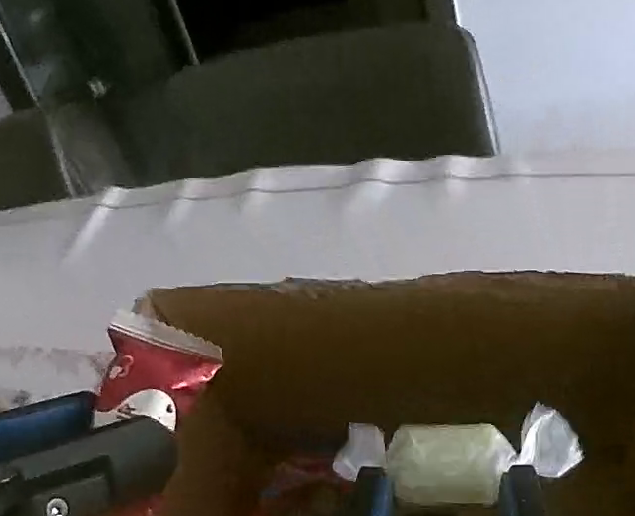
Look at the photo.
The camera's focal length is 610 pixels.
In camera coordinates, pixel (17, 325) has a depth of 58.8 centimeters.
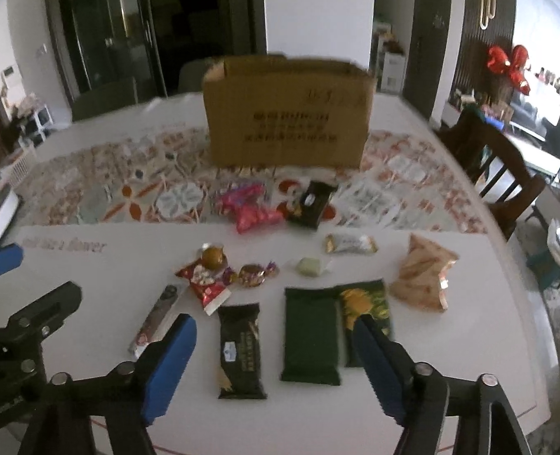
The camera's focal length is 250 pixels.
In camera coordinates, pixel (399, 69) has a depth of 271.1 centimeters.
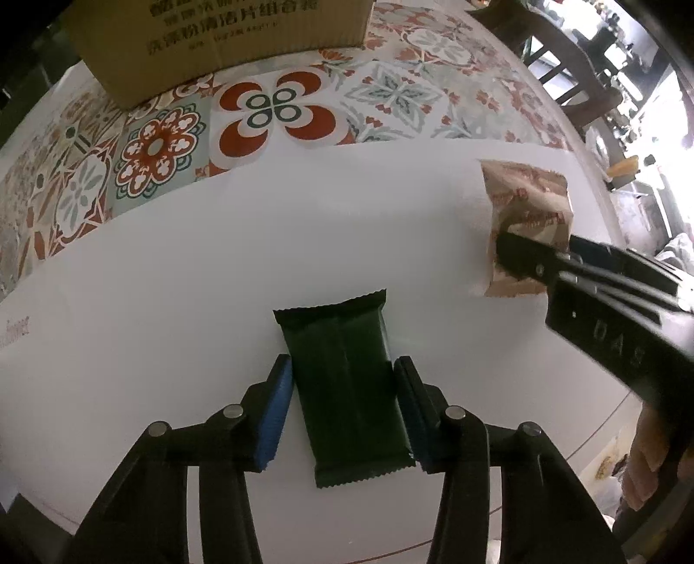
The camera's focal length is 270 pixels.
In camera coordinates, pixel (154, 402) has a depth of 11.3 centimeters.
